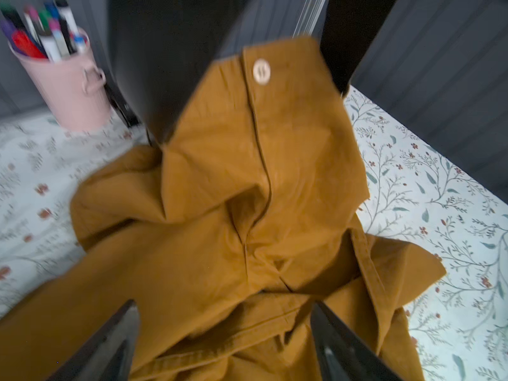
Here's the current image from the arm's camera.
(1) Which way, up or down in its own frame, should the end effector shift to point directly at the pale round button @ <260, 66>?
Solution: up
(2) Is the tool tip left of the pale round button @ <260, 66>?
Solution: yes
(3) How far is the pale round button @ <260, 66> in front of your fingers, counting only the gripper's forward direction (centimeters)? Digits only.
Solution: 10
